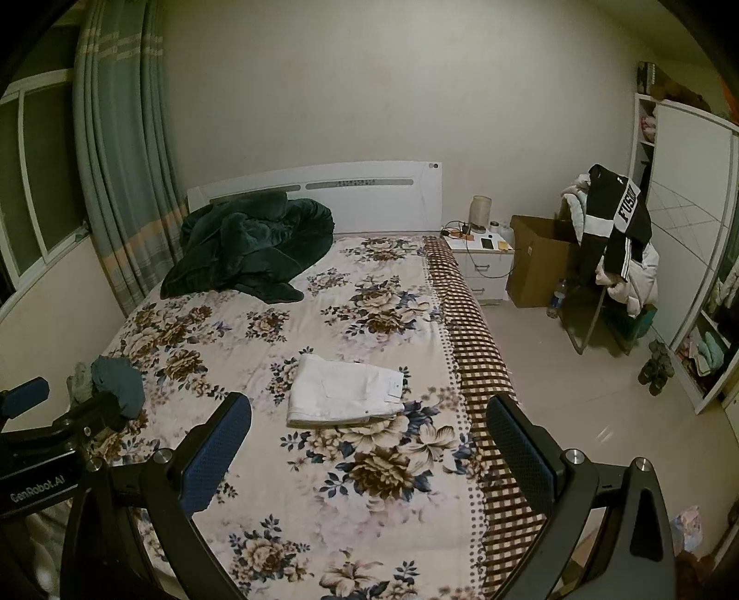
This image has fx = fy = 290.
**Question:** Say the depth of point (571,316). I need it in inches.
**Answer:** 67.3 in

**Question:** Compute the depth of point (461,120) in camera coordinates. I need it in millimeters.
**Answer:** 1449 mm

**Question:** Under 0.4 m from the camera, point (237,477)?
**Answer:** no

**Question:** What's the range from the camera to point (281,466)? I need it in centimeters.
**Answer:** 63.0 cm

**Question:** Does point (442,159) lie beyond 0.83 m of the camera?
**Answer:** yes

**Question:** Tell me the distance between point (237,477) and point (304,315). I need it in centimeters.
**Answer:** 67.3 cm

